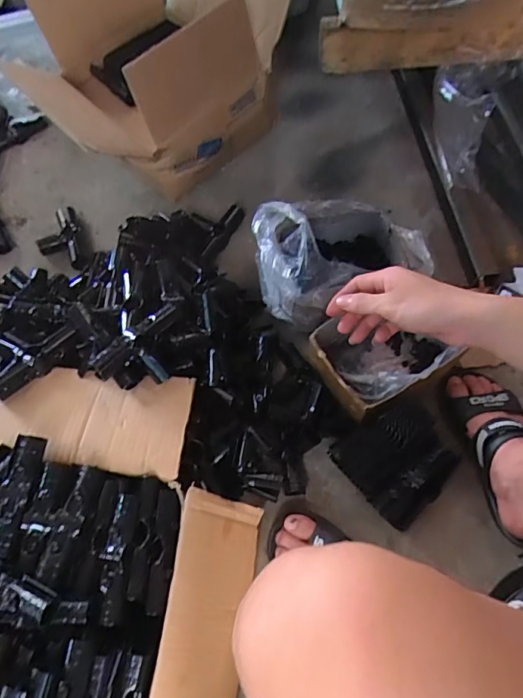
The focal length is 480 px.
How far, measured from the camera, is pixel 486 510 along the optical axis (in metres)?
0.683

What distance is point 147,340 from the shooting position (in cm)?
62.1

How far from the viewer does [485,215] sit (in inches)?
34.35

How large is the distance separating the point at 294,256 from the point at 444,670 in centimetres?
58.4

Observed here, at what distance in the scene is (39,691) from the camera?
450mm

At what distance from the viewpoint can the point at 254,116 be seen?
38.68 inches

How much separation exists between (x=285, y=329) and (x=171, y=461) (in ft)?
1.005

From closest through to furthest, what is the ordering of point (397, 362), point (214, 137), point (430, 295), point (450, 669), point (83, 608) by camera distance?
point (450, 669) < point (430, 295) < point (83, 608) < point (397, 362) < point (214, 137)

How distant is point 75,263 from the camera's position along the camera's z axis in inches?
35.43

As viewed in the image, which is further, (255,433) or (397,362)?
(397,362)

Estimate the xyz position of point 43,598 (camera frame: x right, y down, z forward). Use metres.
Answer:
(-0.220, 0.251, 0.482)

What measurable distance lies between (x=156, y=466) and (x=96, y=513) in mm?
84

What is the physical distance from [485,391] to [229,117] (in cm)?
67.7

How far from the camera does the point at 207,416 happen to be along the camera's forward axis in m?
0.671

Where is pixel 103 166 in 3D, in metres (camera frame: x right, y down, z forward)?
(-0.346, -0.398, 1.043)

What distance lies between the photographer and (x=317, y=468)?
27.99 inches

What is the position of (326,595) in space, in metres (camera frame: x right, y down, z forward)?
(0.034, 0.130, 0.251)

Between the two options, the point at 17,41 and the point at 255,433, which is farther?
the point at 17,41

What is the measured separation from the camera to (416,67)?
3.242ft

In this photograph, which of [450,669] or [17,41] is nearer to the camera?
[450,669]

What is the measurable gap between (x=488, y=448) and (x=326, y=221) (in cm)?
43.2

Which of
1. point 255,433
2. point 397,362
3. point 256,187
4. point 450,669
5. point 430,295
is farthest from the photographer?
point 256,187

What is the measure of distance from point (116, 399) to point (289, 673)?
0.458 metres
